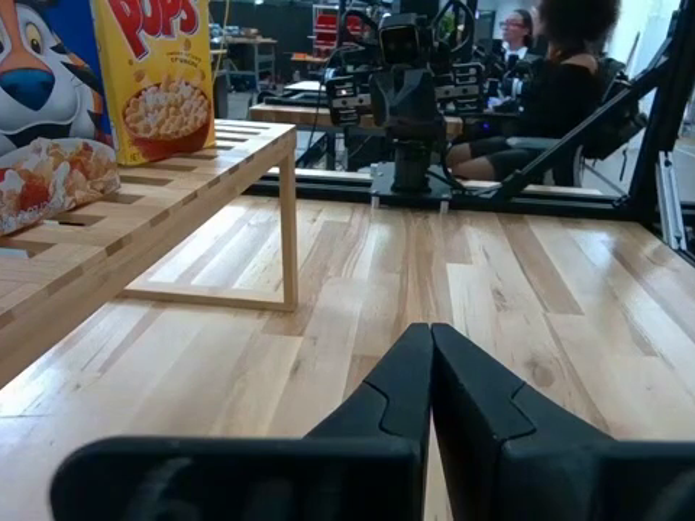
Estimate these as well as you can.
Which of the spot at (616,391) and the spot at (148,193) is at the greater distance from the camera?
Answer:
spot at (616,391)
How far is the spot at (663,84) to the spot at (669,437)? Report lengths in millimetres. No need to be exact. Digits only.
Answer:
556
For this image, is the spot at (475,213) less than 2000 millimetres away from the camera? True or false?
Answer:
true
